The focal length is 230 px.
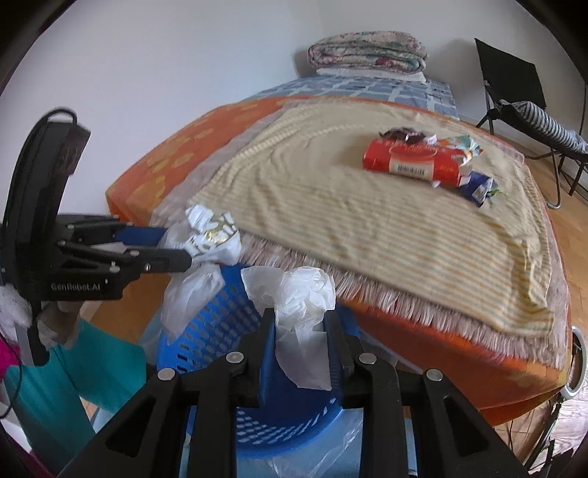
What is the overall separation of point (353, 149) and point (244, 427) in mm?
461

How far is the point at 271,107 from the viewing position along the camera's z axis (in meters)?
0.611

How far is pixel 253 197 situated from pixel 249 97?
1.047 meters

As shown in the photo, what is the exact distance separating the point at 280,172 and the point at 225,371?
296mm

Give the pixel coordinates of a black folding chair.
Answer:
(514, 84)

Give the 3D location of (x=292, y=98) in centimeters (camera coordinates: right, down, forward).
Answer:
(-1.1, -54.4, 65.0)

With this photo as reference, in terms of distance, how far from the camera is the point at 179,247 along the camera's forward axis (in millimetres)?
162

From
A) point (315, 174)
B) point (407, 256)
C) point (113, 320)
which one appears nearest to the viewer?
point (407, 256)

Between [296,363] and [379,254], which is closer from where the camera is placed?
[296,363]

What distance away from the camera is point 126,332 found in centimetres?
56.2

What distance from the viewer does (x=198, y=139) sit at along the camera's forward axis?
55.7 centimetres

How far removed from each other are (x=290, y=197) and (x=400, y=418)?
0.264m

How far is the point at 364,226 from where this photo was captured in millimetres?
233

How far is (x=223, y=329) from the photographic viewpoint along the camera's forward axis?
0.363 m

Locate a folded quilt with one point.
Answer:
[367,51]

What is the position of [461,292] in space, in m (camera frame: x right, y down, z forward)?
(0.156, 0.034, 0.170)

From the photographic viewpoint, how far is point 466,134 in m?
0.349

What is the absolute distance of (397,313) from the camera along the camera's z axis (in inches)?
7.02

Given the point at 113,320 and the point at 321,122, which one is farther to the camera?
the point at 113,320
